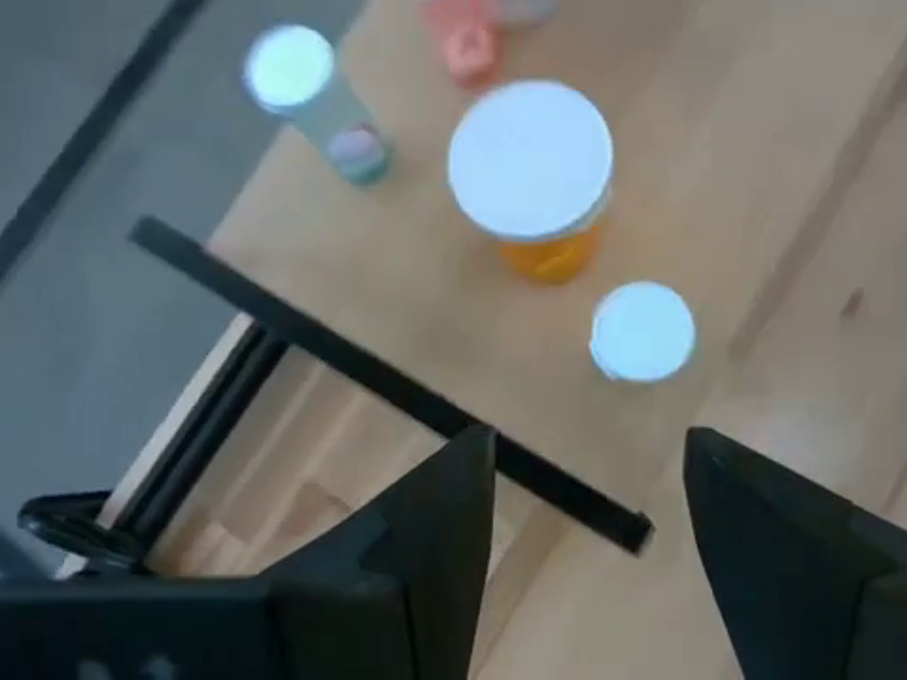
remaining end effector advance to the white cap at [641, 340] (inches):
2.0
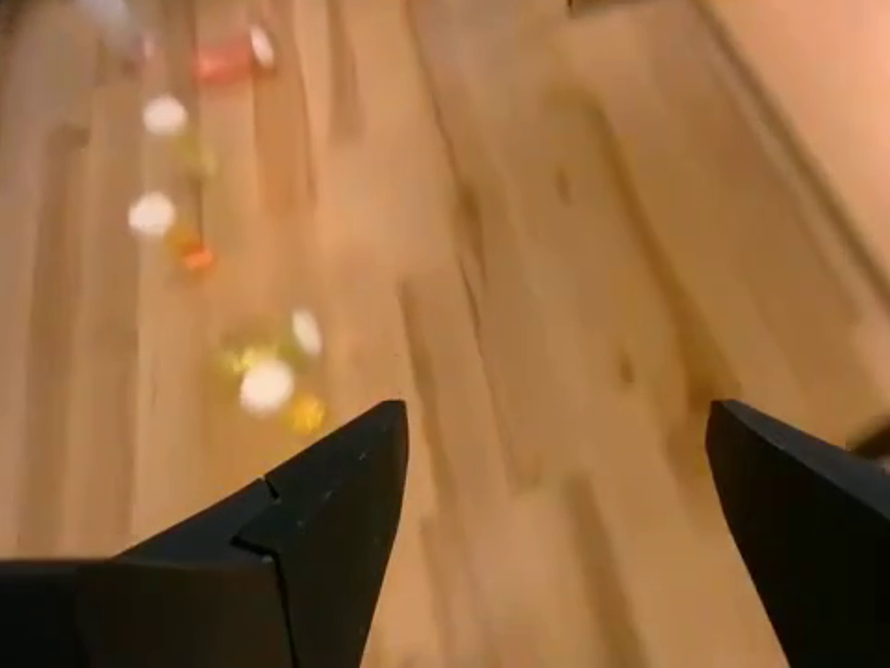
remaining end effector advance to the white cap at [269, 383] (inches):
9.8
